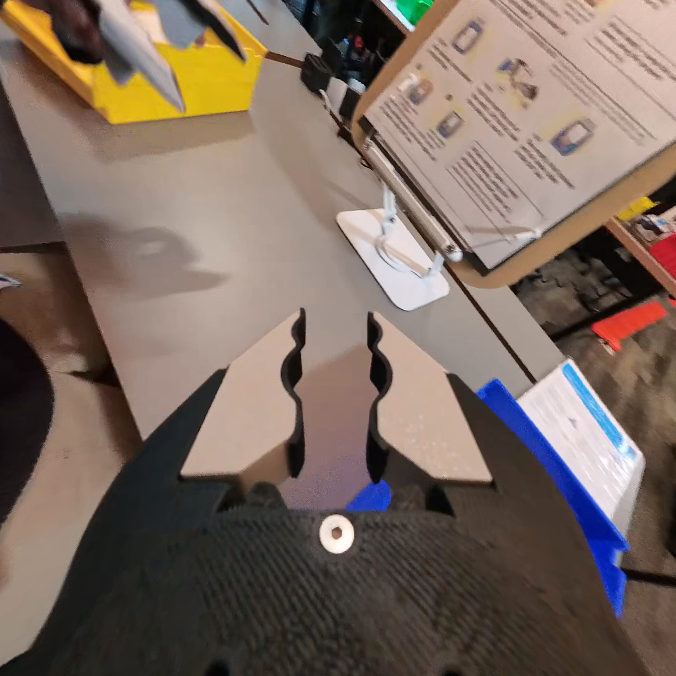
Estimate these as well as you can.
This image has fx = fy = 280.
Q: How do the table @ [190, 175] and point [246, 454] compare, which is closer to the camera?
A: point [246, 454]
Q: Tell me the distance between the camera and the yellow bin @ [205, 87]. I need it in mm. No need to be exact. Number only.
A: 460
Q: Distance of the yellow bin @ [205, 87] relative to the table @ [190, 175]? I need it in mm. No need to be exact. Number only.
A: 168
